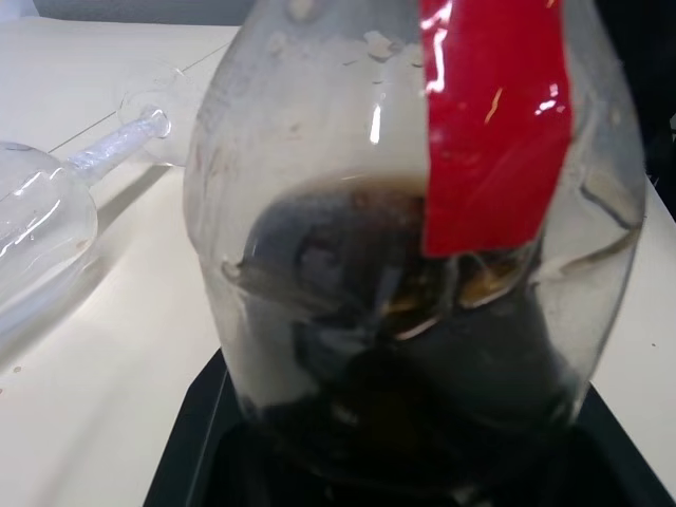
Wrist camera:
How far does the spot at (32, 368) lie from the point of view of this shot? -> It's about 16.3 centimeters away.
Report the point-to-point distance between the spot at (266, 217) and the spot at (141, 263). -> Looks like 11.4 centimeters.
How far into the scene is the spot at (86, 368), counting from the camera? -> It's roughly 16.2 centimeters from the lens.
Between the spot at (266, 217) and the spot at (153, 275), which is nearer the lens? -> the spot at (266, 217)
